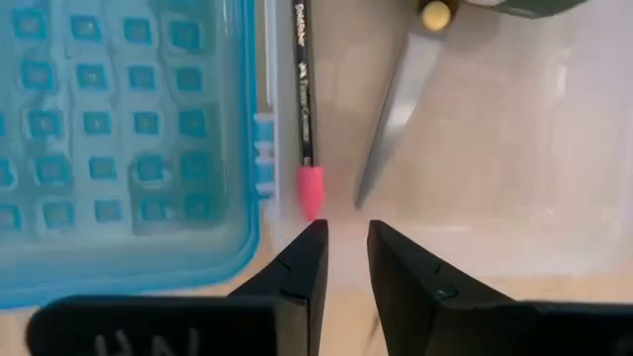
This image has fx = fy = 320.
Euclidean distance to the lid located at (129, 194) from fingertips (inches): 3.4
